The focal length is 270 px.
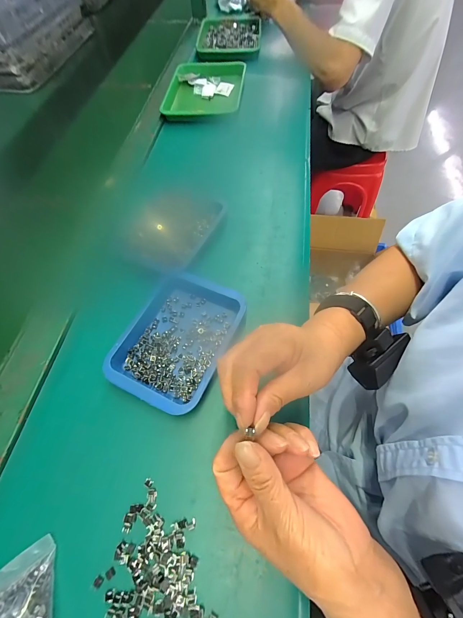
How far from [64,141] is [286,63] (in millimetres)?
602

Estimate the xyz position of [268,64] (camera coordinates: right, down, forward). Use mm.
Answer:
(95, -625, 702)

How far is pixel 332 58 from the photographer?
61.7 cm

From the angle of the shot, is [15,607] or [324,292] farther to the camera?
[324,292]

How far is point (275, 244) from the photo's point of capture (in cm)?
40.5

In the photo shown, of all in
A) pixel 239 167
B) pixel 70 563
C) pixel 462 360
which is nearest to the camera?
pixel 462 360

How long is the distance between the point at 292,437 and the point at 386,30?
0.928 meters

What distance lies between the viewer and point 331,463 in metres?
0.373

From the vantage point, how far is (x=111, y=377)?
29.4 cm

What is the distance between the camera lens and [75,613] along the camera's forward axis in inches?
8.69

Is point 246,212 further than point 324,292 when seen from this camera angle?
No

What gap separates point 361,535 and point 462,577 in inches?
2.12

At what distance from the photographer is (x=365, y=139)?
0.874 metres

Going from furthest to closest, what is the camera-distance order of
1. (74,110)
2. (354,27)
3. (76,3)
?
(76,3) > (74,110) > (354,27)

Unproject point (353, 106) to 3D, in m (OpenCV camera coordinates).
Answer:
(0.383, -0.638, 0.864)

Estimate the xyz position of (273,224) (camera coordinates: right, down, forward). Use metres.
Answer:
(0.066, -0.133, 0.430)

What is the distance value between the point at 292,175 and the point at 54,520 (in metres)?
0.554

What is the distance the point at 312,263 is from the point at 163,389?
989 millimetres

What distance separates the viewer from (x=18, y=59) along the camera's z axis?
2.088 ft

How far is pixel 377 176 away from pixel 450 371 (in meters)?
1.067

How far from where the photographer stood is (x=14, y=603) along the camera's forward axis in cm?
21.6

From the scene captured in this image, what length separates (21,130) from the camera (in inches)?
27.48

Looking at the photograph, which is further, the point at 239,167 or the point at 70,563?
the point at 239,167
